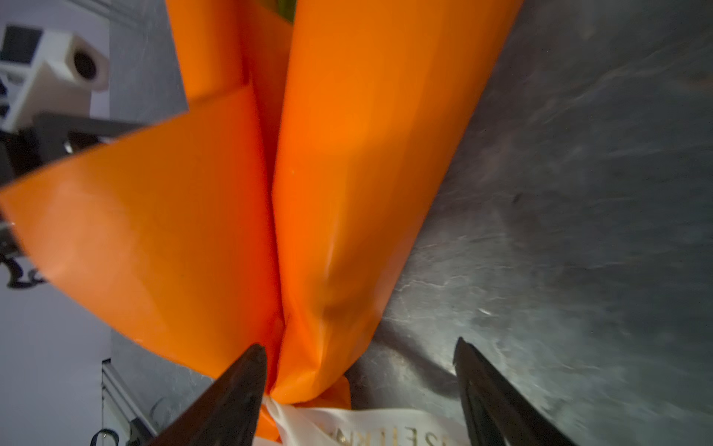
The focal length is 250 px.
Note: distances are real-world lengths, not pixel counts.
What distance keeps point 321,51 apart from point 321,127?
2.2 centimetres

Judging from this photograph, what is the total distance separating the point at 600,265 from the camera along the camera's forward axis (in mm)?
115

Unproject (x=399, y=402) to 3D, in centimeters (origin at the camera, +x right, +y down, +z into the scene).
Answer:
(2.6, 11.9, 17.0)

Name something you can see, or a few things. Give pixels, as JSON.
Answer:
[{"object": "cream printed ribbon", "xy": [385, 425]}]

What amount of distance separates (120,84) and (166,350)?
631 millimetres

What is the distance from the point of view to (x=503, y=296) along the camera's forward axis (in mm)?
136

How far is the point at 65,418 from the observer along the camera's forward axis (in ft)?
1.778

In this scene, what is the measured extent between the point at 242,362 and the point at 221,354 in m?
0.051

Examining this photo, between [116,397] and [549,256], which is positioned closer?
[549,256]

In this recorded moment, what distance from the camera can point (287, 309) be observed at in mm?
133

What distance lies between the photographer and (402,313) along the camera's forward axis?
16.8 cm

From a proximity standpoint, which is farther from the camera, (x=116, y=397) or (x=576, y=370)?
(x=116, y=397)

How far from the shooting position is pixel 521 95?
0.131 m

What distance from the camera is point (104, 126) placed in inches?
6.61

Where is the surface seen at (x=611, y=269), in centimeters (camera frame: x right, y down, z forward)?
(11.4, 2.3, 11.3)

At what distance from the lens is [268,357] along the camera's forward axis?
135 mm

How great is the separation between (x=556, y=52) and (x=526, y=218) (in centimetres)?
7.8

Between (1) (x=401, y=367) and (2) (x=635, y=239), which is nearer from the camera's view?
(2) (x=635, y=239)
